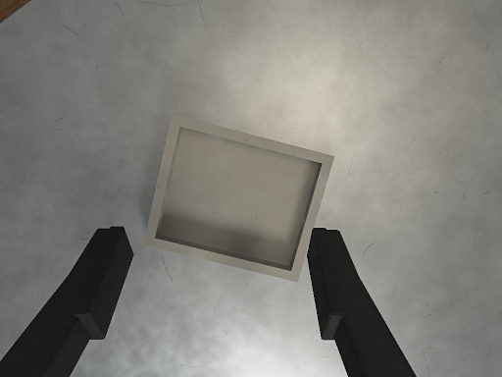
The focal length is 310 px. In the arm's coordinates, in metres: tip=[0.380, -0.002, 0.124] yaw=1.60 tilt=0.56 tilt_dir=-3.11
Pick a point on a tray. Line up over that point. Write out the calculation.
Tray: pixel (236, 198)
Where the gripper would land: (234, 191)
Gap right in the picture ~ 0.002 m
Gap up in the picture ~ -0.006 m
Picture right, in the arm's axes = (cos(yaw), sin(yaw)) = (cos(1.60), sin(1.60)) = (-0.029, 1.000)
Picture up, in the arm's axes = (-sin(yaw), cos(yaw)) = (-1.000, -0.029)
Move = gap right * picture right + gap up * picture up = 0.002 * (-0.029, 1.000) + (-0.006) * (-1.000, -0.029) = (0.006, 0.002) m
New position = tip + move = (0.380, -0.002) + (0.006, 0.002) = (0.386, 0.000) m
Length of the move = sqrt(0.006**2 + 0.002**2) = 0.006 m
Lined up to begin with (within 0.02 m)? 0.006 < 0.02, so yes
